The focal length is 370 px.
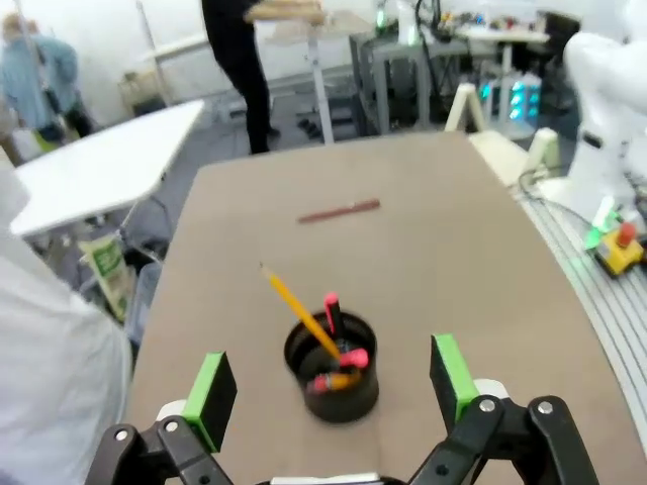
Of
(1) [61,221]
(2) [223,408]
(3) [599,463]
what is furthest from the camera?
(1) [61,221]

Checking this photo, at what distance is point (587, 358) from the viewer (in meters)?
0.351

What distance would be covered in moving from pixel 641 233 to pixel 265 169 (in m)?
0.867

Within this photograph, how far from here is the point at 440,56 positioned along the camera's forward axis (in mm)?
2125

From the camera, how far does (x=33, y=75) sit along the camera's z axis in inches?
61.92

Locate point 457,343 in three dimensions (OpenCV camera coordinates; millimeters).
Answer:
(155, 110, 404)

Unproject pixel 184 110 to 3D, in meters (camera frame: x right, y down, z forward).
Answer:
(-0.487, -0.480, 1.138)

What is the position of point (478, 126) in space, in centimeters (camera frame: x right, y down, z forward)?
(53.9, -43.4, 116.7)

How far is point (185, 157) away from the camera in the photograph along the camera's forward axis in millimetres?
2964

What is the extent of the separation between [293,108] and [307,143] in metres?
0.841

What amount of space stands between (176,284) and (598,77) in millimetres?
820

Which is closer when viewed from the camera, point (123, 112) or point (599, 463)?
point (599, 463)

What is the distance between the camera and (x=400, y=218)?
575 mm

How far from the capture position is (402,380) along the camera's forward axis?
0.382 metres

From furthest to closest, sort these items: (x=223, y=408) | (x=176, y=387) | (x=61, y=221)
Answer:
1. (x=61, y=221)
2. (x=176, y=387)
3. (x=223, y=408)

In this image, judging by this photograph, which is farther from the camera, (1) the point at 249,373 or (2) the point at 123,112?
(2) the point at 123,112

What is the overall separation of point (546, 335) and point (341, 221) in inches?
13.89

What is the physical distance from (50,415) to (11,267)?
209 mm

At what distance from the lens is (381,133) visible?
2.361 m

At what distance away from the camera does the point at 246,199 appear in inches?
26.46

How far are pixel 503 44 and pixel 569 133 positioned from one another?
1039 millimetres

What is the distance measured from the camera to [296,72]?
382.8 centimetres

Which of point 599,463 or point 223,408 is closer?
point 223,408
